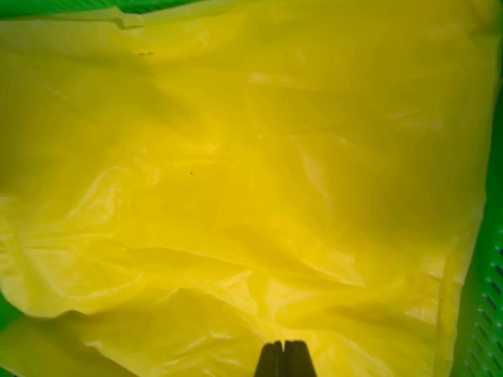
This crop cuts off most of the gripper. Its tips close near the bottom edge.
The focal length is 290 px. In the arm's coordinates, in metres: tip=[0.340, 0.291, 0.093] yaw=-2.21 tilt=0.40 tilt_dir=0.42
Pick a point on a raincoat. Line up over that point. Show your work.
Raincoat: pixel (216, 153)
Going straight down, the gripper lands at: (305, 294)
Error right in the picture ≈ -0.047 m
Error up in the picture ≈ 0.058 m
Picture right, in the arm's axes = (cos(yaw), sin(yaw)) = (cos(-2.21), sin(-2.21)) = (-0.597, -0.803)
Picture up, in the arm's axes = (-sin(yaw), cos(yaw)) = (0.803, -0.597)
Move = error right × picture right + error up × picture up = -0.047 × (-0.597, -0.803) + 0.058 × (0.803, -0.597) = (0.075, 0.003) m
Goal = tip + move = (0.340, 0.291) + (0.075, 0.003) = (0.415, 0.294) m
Length of the move = √(0.075² + 0.003²) = 0.075 m
Lined up before moving (within 0.02 m)? 0.075 ≥ 0.02, so no
